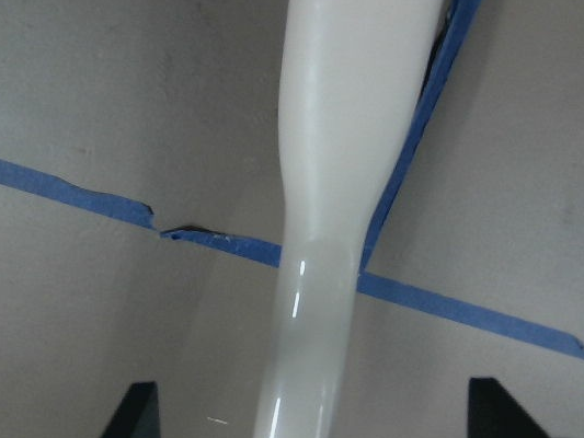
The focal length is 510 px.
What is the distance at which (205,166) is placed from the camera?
193mm

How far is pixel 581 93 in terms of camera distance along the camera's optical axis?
0.185 metres

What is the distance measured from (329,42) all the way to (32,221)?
143 millimetres

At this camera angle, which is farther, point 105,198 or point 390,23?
point 105,198

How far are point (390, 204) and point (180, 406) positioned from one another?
5.29 inches

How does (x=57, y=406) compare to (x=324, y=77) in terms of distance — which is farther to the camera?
(x=57, y=406)

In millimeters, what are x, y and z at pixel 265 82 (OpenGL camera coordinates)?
(-10, 50, -182)

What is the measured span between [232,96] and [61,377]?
0.150 meters

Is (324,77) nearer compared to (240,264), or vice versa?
(324,77)

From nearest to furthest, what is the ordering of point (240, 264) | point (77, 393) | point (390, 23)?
point (390, 23)
point (240, 264)
point (77, 393)

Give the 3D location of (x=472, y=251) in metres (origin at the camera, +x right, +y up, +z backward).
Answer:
(0.073, -0.013, -0.208)

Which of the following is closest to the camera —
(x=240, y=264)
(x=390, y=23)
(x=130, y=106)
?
(x=390, y=23)

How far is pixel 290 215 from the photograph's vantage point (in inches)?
5.82

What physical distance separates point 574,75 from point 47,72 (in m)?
0.190

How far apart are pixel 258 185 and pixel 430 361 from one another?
0.364 feet

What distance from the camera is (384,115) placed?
0.446 feet

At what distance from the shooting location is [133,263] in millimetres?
208

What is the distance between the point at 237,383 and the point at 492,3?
18.5cm

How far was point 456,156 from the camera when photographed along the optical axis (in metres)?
0.193

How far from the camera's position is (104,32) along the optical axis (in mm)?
175

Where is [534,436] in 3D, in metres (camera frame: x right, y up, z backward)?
(0.054, -0.049, -0.116)

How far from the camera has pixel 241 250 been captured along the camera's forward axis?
207mm

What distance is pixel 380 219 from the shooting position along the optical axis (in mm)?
202
